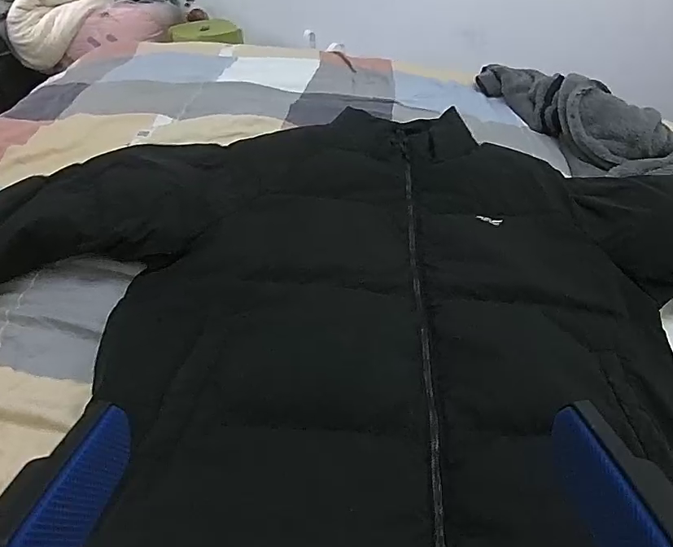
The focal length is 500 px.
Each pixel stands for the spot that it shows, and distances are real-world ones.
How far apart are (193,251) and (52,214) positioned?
0.159 m

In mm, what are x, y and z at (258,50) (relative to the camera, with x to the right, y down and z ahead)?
(-185, -525, 1092)

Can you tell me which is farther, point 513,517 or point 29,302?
point 29,302

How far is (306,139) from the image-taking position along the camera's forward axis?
666 millimetres

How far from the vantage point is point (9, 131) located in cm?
77.4

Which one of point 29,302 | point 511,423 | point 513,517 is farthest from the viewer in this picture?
point 29,302

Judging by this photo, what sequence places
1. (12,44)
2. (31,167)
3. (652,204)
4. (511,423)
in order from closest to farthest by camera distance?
(511,423) → (652,204) → (31,167) → (12,44)

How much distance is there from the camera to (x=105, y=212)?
0.487 metres

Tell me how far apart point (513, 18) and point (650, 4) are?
1.949ft

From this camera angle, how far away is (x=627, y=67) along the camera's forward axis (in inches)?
66.74

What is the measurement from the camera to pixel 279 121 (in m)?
0.839

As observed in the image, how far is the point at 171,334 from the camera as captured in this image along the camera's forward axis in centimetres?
43.1

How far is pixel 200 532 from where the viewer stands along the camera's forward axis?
0.283 m

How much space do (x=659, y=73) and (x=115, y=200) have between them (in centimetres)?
212.0

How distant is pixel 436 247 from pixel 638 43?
5.894ft

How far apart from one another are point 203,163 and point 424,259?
0.301 meters

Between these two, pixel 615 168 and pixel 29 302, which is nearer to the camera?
pixel 29 302

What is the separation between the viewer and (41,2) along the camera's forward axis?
4.507 feet

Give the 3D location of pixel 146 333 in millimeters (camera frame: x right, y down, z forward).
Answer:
(-172, 55, 430)

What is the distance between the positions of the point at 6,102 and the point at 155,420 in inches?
68.34

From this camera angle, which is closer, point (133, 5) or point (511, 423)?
point (511, 423)

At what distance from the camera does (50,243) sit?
45.9cm

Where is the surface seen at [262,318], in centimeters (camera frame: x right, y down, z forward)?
(-6.7, 4.1, 44.8)
